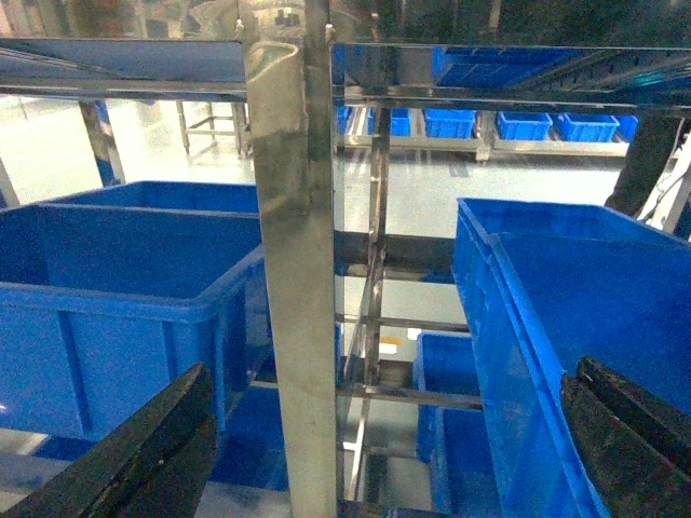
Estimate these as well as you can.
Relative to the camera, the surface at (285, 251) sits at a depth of 22 cm.
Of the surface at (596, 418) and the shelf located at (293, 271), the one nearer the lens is the surface at (596, 418).
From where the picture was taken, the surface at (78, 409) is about 41 cm away.
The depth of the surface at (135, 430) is 7 cm.
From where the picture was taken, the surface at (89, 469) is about 7 cm away.
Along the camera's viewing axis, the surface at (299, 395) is 27 cm out.
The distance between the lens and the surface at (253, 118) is 19 cm.
